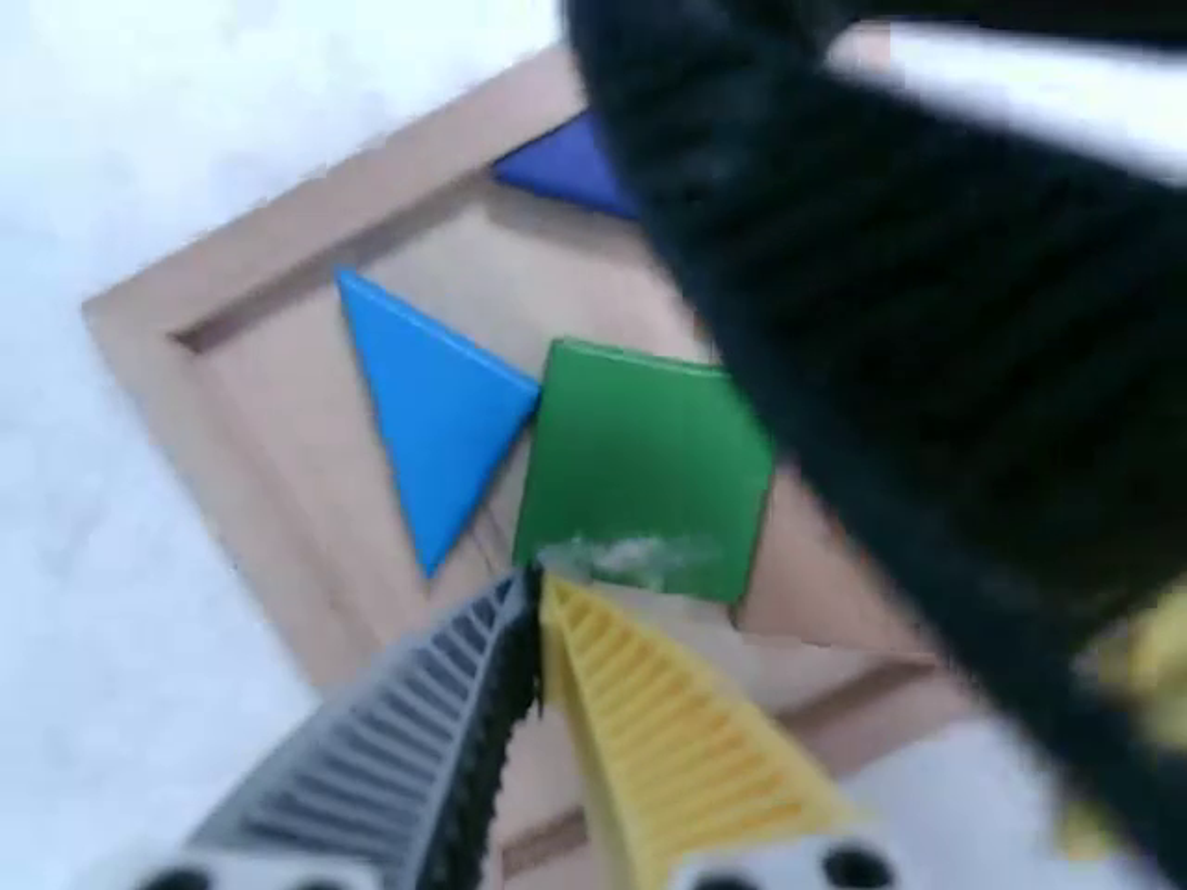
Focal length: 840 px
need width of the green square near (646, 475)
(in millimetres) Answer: 38 millimetres.
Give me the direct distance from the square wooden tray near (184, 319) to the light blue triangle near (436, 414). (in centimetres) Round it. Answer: 4 centimetres.
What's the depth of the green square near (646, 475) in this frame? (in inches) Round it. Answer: 5 inches.
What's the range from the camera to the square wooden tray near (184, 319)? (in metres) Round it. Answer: 0.12 metres.
